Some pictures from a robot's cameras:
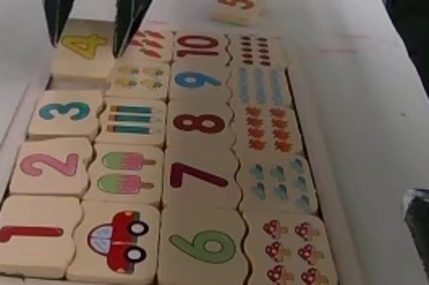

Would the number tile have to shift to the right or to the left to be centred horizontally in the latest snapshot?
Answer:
Right.
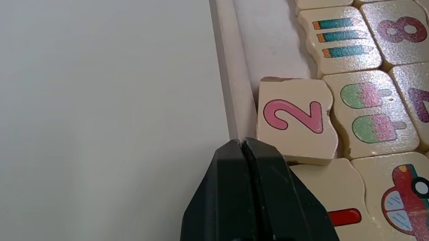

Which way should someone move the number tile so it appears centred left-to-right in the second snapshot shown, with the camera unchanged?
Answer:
Left.
